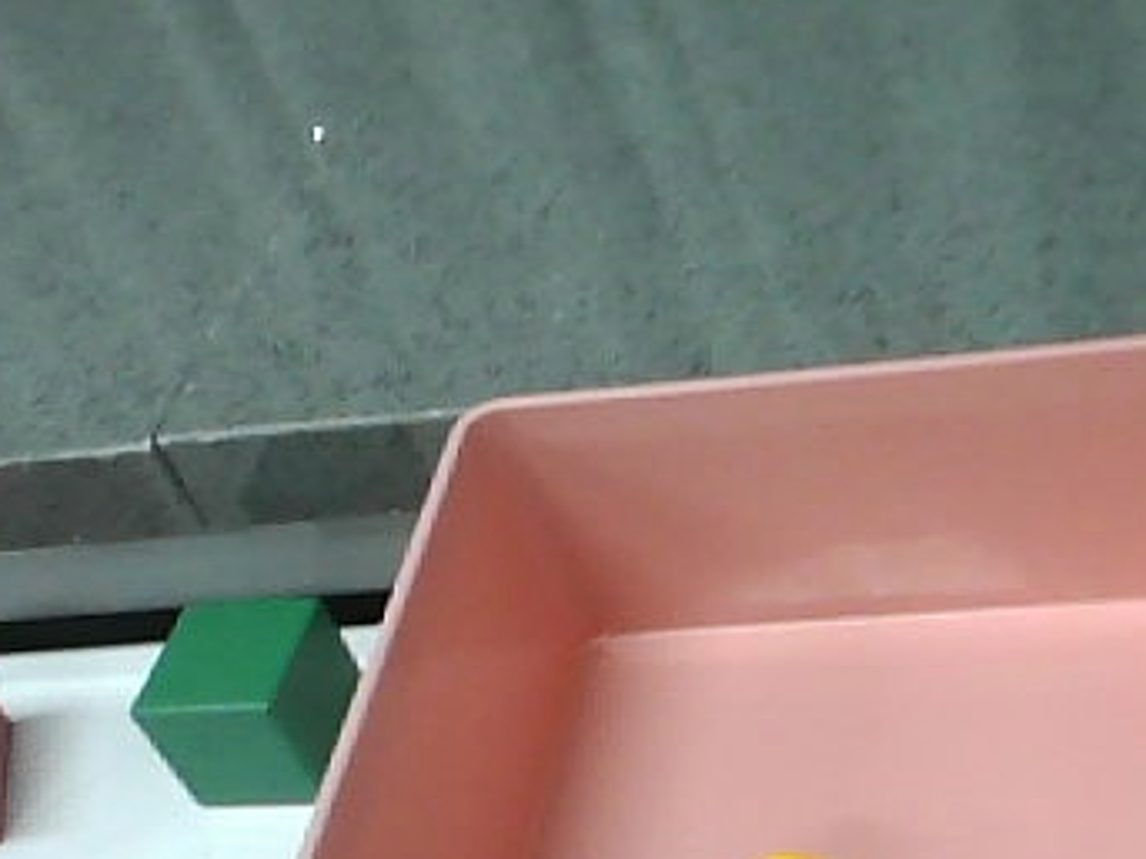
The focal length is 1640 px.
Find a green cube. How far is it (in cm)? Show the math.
Position in the image: (252, 686)
Endpoints: (243, 603), (243, 803)
Size in the image = 803 − 603 = 200 px
Physical size ≈ 6.5 cm
Depth = focal length × physical size ÷ size in the image = 1640 × 6.5 ÷ 200 = 53.3 cm
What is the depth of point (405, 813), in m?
0.43
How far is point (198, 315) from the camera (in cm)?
58.4
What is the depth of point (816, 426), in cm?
49.1
